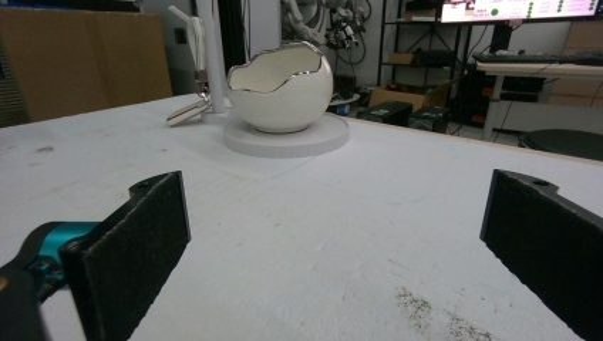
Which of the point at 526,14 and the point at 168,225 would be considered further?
the point at 526,14

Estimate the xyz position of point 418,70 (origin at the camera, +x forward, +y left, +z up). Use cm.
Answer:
(293.6, -112.2, 95.2)

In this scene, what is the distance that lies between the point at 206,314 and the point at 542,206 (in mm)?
152

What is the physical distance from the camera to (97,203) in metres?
0.263

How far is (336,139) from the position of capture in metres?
0.371

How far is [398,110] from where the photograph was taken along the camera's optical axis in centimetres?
174.3

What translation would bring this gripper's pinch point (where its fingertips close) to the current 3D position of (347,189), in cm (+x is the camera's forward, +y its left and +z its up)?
(16.7, -3.3, -1.1)

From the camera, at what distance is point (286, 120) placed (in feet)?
1.197

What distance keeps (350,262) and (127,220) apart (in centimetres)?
15.2

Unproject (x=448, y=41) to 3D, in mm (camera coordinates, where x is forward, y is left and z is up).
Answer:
(2716, -1305, 1135)

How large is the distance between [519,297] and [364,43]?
10.892 ft

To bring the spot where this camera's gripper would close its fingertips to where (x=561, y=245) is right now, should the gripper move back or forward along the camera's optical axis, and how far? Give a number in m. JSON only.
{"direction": "back", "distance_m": 0.044}

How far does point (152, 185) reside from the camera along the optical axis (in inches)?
3.12

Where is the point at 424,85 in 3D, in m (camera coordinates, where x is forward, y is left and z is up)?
(2.789, -1.117, 0.762)

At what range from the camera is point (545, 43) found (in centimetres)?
219.6

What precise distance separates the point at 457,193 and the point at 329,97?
0.614ft

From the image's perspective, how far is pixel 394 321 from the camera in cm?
15.2

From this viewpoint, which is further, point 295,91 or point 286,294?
point 295,91

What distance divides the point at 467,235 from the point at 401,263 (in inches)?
2.37

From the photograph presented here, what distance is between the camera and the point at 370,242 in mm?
211

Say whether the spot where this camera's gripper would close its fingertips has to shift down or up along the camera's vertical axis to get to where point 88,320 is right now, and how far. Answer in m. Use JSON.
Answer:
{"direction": "down", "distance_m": 0.021}

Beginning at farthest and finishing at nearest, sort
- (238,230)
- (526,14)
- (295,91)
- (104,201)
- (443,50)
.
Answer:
(443,50), (526,14), (295,91), (104,201), (238,230)

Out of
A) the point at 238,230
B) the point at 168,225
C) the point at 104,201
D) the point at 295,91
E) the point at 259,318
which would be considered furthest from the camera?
the point at 295,91

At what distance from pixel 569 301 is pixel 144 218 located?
0.320 feet

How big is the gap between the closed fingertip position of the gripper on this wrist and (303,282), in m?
0.088

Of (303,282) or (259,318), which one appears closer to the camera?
(259,318)

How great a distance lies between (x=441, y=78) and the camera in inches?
111.02
